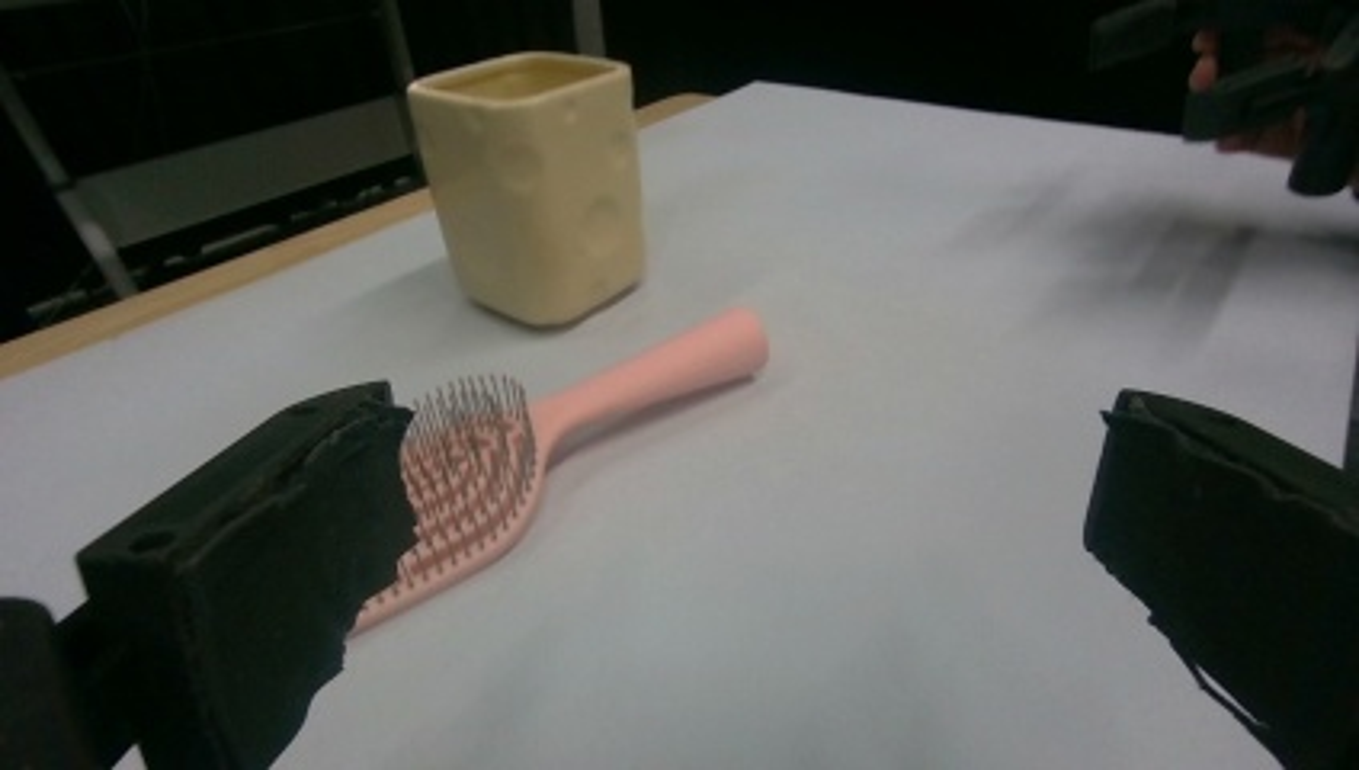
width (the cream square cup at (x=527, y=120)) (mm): 99
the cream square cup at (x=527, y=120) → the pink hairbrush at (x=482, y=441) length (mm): 133
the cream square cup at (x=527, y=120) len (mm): 142
